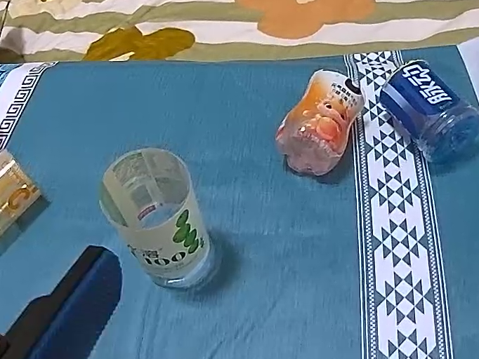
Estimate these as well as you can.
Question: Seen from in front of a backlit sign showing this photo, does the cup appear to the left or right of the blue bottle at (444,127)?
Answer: left

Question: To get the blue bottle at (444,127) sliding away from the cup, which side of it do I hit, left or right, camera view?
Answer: left

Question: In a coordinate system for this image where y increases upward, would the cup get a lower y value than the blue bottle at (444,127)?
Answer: yes

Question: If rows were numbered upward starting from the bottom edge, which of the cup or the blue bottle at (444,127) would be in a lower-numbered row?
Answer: the cup

